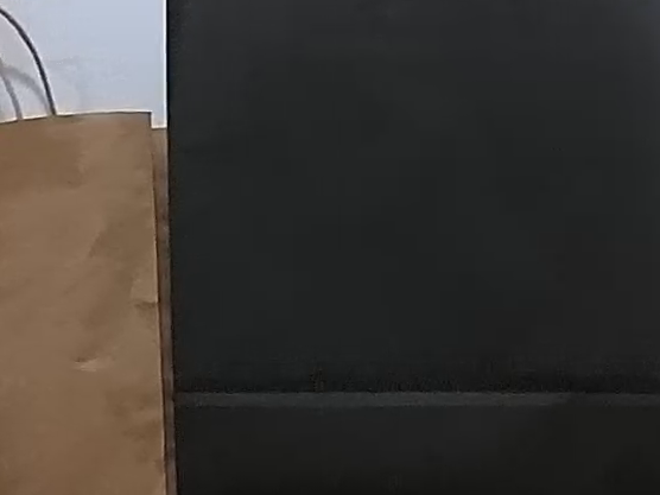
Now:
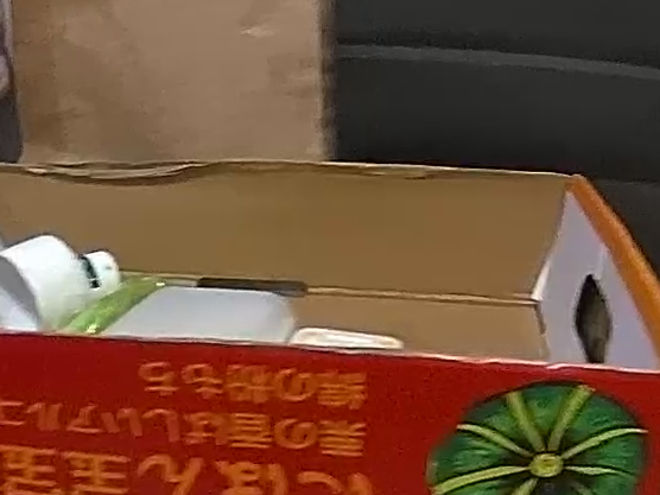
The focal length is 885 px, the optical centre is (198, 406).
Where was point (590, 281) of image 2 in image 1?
out of view
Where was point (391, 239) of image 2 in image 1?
out of view
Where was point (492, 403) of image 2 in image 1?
out of view
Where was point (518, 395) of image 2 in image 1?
out of view
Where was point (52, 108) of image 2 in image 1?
out of view
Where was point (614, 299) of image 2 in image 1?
out of view
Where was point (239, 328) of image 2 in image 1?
out of view
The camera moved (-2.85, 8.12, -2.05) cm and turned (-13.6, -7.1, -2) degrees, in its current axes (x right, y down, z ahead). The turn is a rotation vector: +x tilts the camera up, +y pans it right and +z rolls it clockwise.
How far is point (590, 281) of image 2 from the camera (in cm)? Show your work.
Same point in image 1: out of view, so can't triangulate
Depth by eye ≈ 32.8 cm
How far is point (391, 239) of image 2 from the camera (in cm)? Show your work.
Same point in image 1: out of view, so can't triangulate
Depth by eye ≈ 42.9 cm
